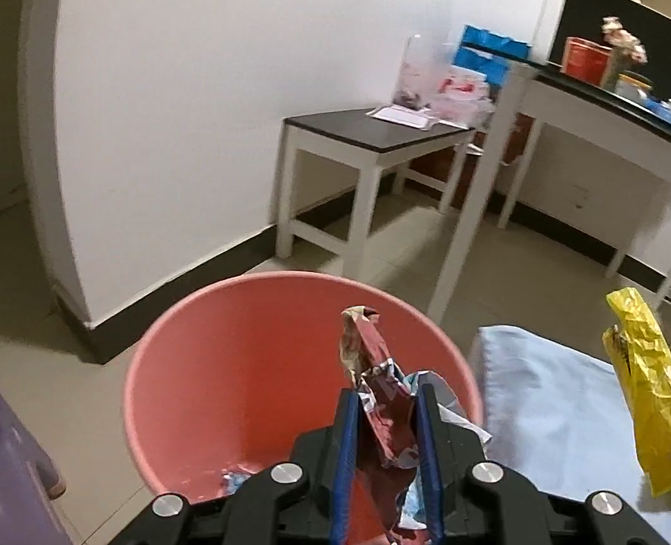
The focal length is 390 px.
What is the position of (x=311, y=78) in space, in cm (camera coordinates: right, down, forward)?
(-8.3, -55.8, 103.9)

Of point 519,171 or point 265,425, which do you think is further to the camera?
point 519,171

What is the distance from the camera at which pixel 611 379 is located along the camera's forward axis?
0.935ft

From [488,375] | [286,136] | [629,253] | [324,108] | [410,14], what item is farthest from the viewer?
[629,253]

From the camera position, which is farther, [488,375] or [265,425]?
[265,425]

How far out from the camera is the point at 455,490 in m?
0.07

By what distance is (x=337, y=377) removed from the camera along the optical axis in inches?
13.45

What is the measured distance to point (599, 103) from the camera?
1.834 ft

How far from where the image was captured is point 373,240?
4.808 feet

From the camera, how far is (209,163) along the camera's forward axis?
88.2cm

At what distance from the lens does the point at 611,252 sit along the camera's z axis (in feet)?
5.23

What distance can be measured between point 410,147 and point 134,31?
78.4 centimetres

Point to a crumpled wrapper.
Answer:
(378,387)

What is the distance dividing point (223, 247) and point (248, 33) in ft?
1.85

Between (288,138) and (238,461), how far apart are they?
2.926ft

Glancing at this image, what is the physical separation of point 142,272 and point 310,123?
1.926 ft

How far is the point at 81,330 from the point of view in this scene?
789 millimetres

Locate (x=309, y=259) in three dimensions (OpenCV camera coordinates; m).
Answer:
(-0.085, -0.043, 1.276)
